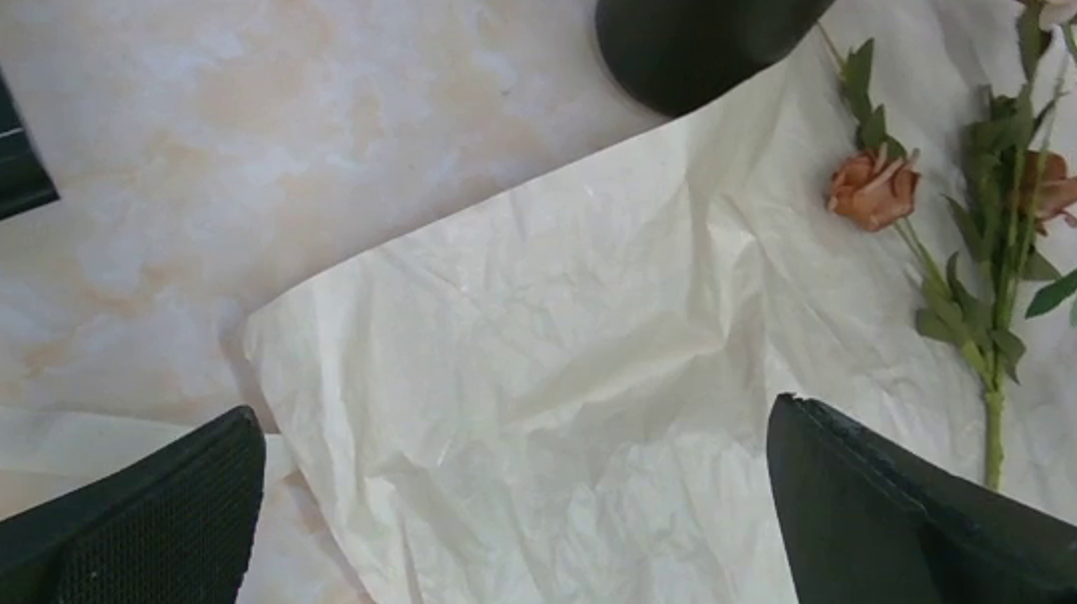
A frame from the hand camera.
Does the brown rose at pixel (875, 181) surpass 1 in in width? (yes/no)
Yes
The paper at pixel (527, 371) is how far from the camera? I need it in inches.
14.8 in
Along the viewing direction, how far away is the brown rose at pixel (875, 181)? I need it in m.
0.421 m
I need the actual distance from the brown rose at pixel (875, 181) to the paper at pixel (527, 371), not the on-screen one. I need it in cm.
19.8 cm
